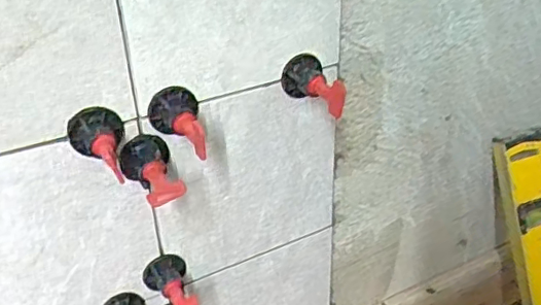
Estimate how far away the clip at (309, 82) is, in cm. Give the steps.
Edges: (283, 67), (345, 97)
Physical size ≈ 4.6 cm
Apparent size = sqrt((345 - 283)^2 + (97 - 67)^2) = 69 px
Focal length ≈ 580 px
Depth = focal length * physical size / apparent size = 580 * 4.6 / 69 = 38.7 cm
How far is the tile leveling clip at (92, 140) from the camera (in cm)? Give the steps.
Edges: (118, 115), (118, 181)
Physical size ≈ 3.8 cm
Apparent size = 181 - 115 = 66 px
Depth = focal length * physical size / apparent size = 580 * 3.8 / 66 = 33.4 cm
